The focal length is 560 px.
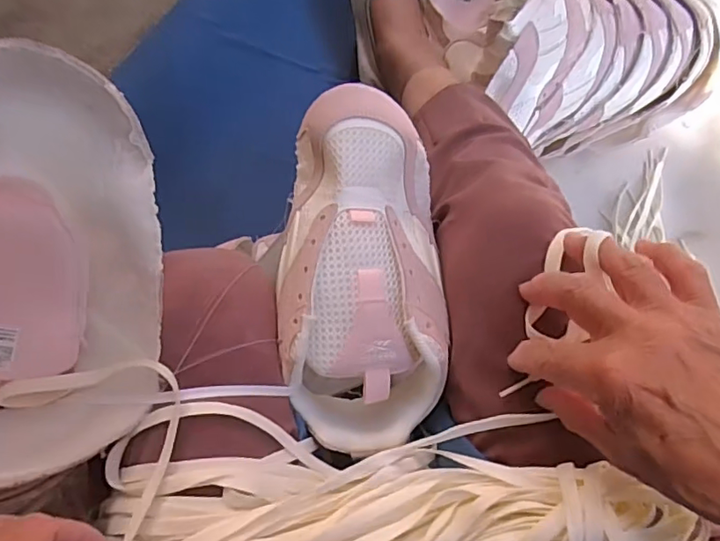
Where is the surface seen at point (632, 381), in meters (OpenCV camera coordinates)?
(0.113, 0.046, 0.232)

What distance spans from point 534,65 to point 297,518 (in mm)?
459

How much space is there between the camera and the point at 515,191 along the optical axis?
13.73 inches

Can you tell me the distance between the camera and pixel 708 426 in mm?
222

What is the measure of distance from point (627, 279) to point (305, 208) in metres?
0.19

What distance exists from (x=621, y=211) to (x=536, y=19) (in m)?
0.28

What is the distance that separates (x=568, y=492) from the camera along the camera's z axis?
0.28 m

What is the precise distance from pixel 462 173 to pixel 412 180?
55 millimetres

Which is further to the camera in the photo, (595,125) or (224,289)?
(595,125)

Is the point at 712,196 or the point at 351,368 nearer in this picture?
the point at 351,368

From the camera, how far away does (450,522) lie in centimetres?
30.4

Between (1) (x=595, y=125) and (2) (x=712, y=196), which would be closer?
(1) (x=595, y=125)

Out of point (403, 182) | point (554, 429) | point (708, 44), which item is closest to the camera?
point (554, 429)

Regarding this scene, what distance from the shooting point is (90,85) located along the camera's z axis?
0.24 metres

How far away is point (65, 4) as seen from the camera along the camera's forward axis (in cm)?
71.9

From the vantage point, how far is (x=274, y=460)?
1.027ft

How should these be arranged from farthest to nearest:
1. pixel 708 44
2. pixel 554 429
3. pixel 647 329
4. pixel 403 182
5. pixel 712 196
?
pixel 712 196 → pixel 708 44 → pixel 403 182 → pixel 554 429 → pixel 647 329

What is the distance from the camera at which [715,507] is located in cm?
22.2

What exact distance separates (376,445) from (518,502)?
89mm

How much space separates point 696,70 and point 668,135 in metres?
0.14

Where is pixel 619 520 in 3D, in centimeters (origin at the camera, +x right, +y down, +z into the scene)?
(12.8, 12.4, 27.7)

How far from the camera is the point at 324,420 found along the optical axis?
0.35 m

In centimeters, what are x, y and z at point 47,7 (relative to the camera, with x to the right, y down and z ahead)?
(-39.8, -33.4, 71.0)
